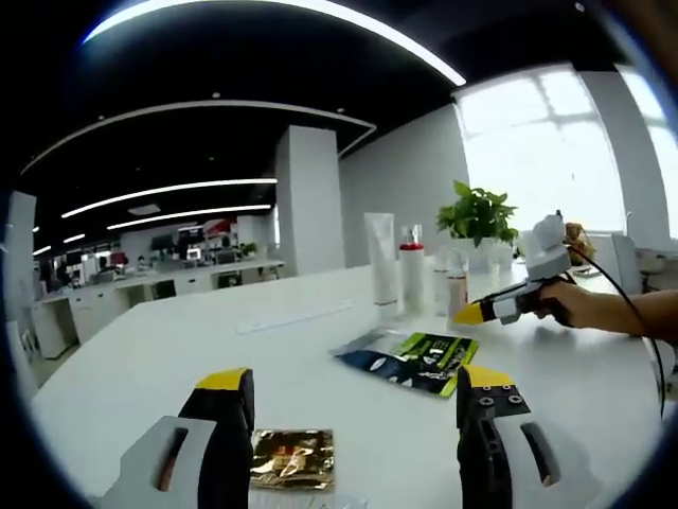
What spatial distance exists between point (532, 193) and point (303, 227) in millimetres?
2670

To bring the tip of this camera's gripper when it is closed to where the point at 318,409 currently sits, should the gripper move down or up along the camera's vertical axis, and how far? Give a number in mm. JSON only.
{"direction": "down", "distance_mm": 74}

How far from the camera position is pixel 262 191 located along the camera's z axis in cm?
448.8

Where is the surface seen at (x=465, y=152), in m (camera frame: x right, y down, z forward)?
(1.297, -1.288, 2.035)

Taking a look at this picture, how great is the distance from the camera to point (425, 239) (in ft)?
8.820

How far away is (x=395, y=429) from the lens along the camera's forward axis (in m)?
0.135

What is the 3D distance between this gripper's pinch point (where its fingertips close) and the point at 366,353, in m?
0.147

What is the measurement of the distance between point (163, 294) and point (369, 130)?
11.079 ft

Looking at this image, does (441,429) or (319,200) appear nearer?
(441,429)

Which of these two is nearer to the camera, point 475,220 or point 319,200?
point 475,220

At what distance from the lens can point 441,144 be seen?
2252 millimetres

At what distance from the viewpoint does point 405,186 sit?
9.168 ft

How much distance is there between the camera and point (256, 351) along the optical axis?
11.23 inches

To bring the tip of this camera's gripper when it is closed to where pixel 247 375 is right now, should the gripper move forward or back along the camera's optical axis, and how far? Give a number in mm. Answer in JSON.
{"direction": "back", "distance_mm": 31}

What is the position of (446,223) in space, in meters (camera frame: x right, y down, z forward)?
(0.425, -0.193, 0.911)

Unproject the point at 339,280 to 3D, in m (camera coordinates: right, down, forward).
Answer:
(-0.037, 0.047, 0.798)

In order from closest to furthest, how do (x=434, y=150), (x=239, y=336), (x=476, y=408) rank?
1. (x=476, y=408)
2. (x=239, y=336)
3. (x=434, y=150)

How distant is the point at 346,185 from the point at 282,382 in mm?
3835

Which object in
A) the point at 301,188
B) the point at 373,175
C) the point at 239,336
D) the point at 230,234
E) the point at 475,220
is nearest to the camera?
the point at 239,336

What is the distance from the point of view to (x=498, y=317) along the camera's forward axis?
23.6 cm

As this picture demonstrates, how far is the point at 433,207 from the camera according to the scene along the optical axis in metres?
2.515

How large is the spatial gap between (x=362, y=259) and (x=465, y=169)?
212.1 centimetres

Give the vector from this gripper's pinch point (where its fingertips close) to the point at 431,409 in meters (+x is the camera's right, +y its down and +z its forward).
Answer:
(0.070, 0.068, 0.026)

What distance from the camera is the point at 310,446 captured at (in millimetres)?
122

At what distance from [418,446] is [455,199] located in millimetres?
2601

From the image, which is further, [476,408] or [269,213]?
[269,213]

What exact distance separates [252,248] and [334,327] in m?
4.041
